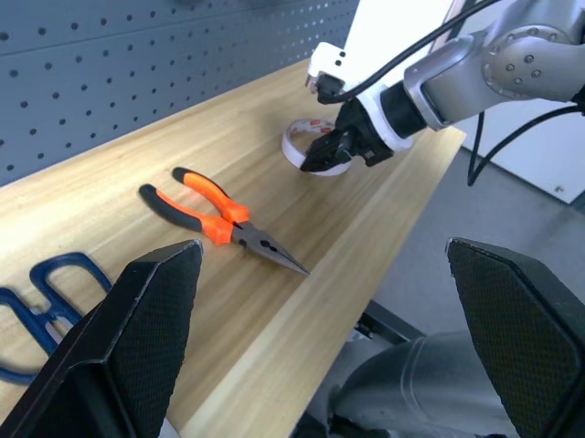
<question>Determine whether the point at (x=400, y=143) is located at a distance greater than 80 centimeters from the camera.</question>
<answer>no</answer>
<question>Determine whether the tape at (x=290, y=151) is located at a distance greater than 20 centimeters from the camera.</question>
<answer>yes</answer>
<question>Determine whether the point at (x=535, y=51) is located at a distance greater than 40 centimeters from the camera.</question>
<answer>no</answer>
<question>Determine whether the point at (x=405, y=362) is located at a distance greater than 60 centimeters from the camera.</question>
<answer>no</answer>
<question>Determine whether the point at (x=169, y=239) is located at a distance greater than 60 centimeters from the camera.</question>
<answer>no</answer>
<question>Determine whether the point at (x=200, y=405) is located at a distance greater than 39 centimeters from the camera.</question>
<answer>no</answer>
